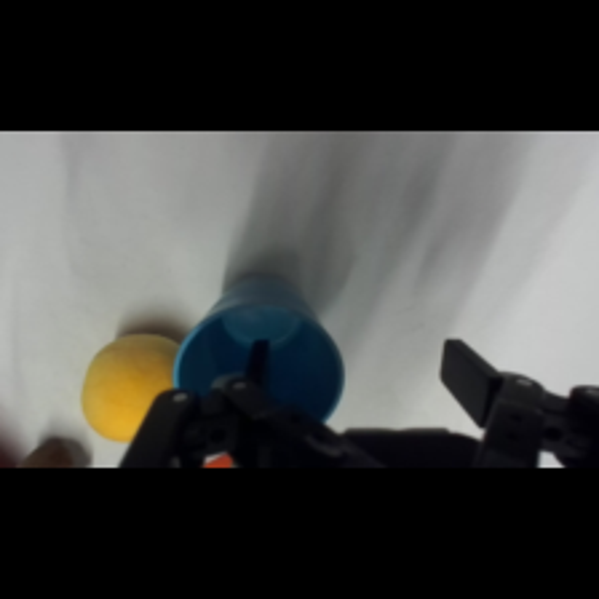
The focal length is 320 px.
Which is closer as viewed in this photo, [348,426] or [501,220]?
[501,220]

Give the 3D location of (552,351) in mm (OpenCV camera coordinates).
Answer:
(198, 38, 255)

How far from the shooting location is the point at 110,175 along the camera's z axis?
18.9 cm

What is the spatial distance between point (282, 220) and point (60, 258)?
0.14m

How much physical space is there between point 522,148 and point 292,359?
0.20 meters

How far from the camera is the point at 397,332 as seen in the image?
9.42 inches

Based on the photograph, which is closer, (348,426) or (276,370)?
(276,370)

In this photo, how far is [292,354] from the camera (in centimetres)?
21.4

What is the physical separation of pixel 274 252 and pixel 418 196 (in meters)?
0.10

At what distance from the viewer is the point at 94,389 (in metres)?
0.18

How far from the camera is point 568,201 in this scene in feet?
0.70

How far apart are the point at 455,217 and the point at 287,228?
111 mm

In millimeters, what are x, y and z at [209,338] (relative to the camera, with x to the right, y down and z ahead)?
(-55, 21, 195)

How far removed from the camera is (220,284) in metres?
0.22

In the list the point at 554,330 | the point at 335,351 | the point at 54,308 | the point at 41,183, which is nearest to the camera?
the point at 335,351

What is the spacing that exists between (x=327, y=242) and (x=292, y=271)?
3.0cm

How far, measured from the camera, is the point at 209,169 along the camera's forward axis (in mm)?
192

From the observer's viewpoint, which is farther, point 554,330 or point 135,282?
point 554,330

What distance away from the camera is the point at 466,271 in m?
0.23

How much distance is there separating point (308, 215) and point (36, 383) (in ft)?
0.75

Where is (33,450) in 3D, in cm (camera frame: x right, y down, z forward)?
(-20.4, 11.2, 24.6)

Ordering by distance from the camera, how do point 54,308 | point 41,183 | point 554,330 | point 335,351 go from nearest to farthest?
1. point 335,351
2. point 41,183
3. point 54,308
4. point 554,330

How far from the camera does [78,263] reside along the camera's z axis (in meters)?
0.20
